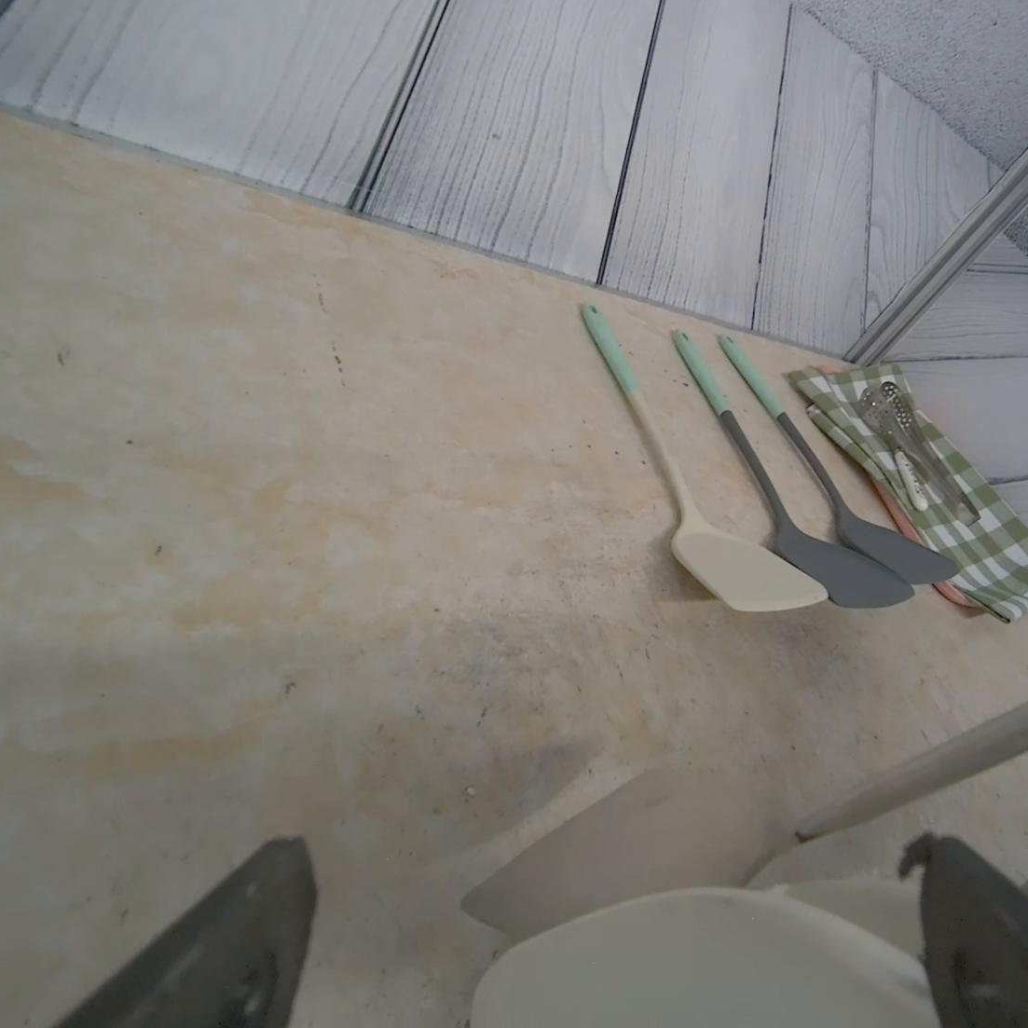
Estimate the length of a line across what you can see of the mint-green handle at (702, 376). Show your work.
Actual span: about 9.0 cm
Edge pixels: (677, 331), (723, 412)
Span in the image = sqrt((723 - 677)^2 + (412 - 331)^2) = 93 px
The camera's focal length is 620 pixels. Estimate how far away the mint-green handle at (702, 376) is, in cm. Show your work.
Depth = focal length * actual span / span in the image = 620 * 9.0 / 93 = 60.0 cm
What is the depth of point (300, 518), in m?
0.29
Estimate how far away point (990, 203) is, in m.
0.73
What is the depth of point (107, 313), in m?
0.30
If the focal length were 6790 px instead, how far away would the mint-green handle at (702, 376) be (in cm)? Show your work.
Depth = focal length * actual span / span in the image = 6790 * 9.0 / 93 = 657.1 cm
